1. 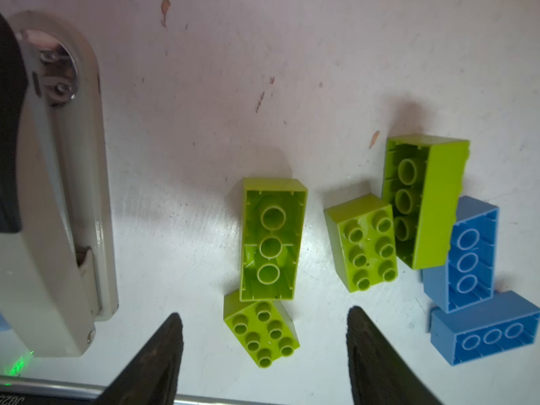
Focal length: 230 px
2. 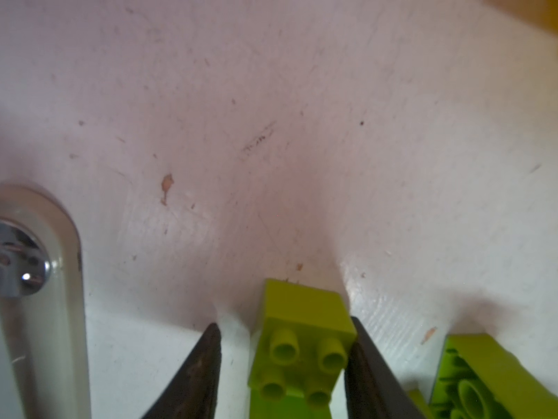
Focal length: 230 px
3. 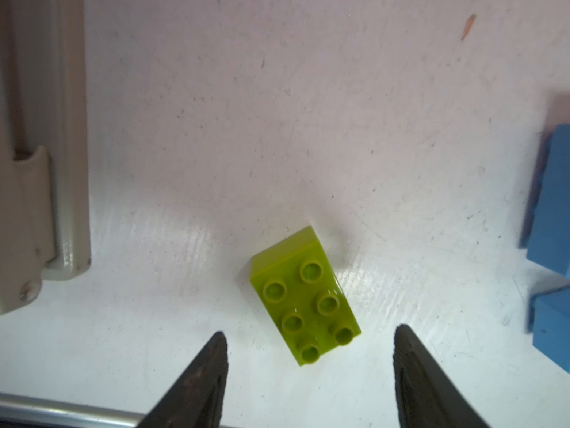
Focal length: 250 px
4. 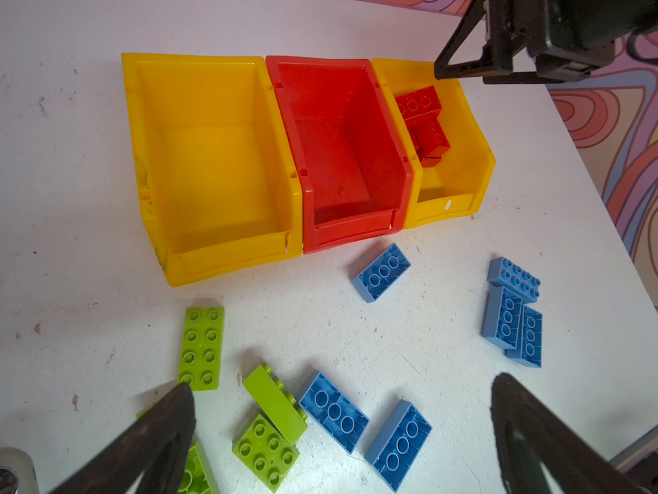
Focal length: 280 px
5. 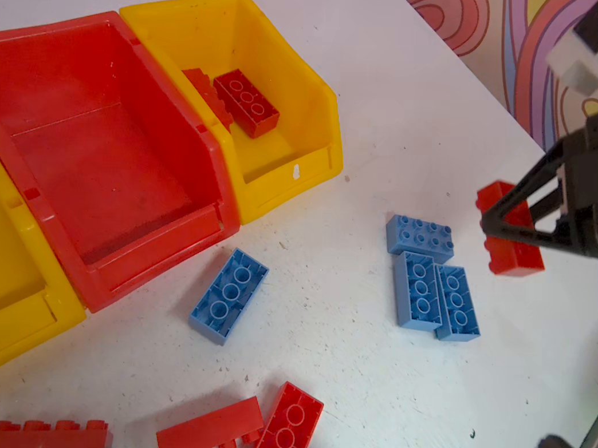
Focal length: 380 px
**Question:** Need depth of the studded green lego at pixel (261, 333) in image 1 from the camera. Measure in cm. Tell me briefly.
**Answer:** It's roughly 14.5 centimeters from the lens.

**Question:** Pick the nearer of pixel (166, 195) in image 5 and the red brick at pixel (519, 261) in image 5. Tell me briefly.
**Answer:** The nearer one is the red brick at pixel (519, 261) in image 5.

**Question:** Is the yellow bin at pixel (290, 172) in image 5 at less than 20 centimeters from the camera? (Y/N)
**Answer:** N

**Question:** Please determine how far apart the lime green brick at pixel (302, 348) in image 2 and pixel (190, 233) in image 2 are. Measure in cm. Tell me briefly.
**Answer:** Straight line: 5.4 centimeters.

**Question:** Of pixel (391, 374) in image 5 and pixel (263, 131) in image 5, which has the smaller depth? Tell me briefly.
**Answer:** Pixel (391, 374) in image 5 is in front.

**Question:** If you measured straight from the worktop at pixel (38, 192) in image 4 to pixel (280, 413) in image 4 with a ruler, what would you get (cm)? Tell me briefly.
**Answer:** I'd say 28.5 centimeters.

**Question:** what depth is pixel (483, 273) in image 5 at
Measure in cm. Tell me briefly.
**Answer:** Looks like 40.2 centimeters.

